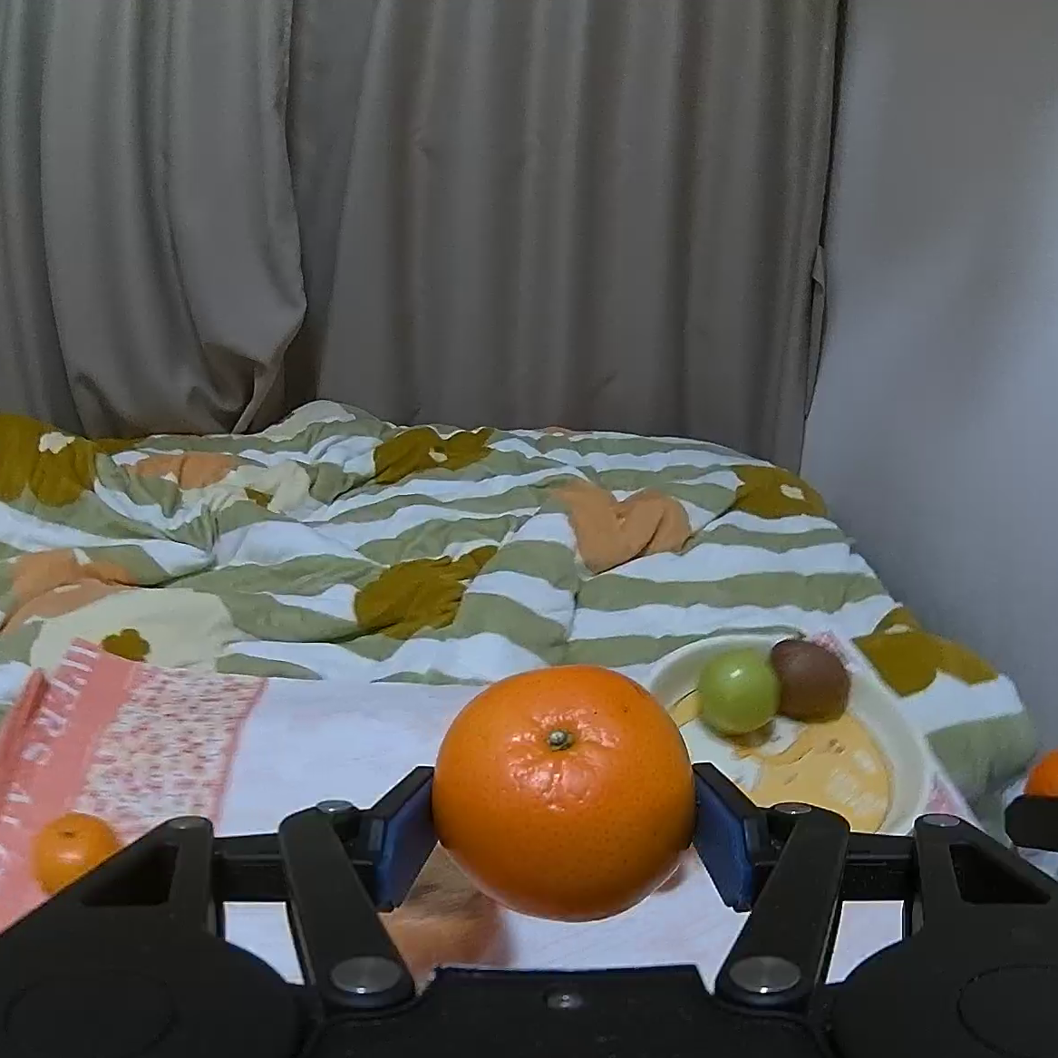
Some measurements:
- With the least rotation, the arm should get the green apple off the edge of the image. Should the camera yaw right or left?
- left
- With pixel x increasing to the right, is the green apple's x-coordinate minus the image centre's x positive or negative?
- positive
